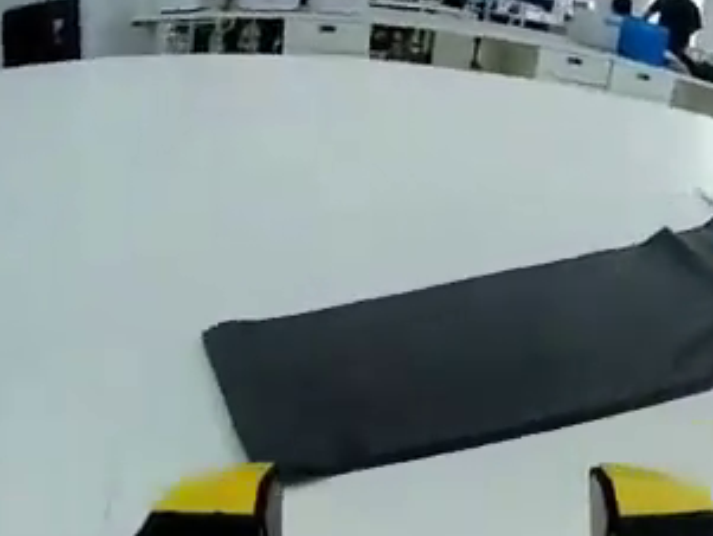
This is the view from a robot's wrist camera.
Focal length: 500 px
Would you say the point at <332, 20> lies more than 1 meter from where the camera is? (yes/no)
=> Yes
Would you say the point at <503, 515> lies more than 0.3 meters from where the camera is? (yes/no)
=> No
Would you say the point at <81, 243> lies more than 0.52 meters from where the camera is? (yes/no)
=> No
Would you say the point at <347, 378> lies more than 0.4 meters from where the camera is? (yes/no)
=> No
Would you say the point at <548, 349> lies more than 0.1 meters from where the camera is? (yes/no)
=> Yes
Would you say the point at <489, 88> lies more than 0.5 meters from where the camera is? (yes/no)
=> Yes
